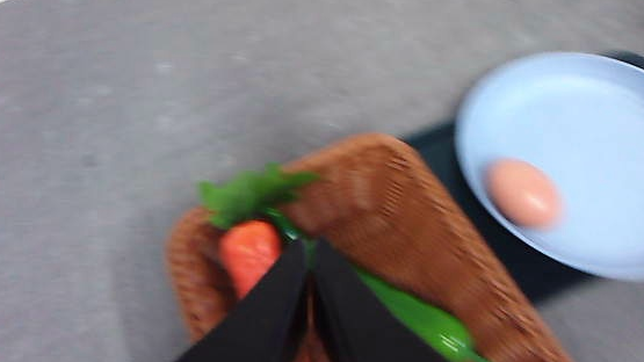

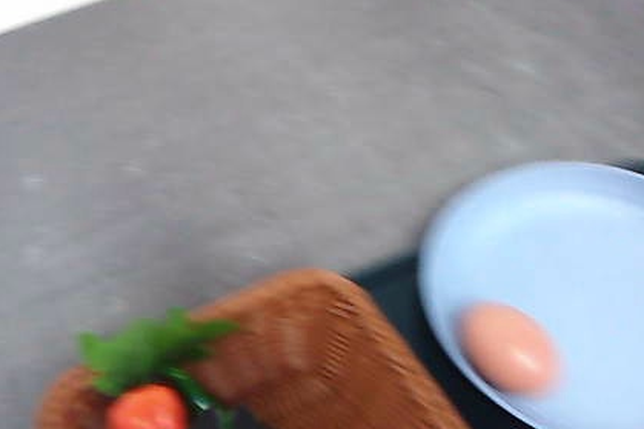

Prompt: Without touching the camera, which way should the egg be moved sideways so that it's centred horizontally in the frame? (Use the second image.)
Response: left

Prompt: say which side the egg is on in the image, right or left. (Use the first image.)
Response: right

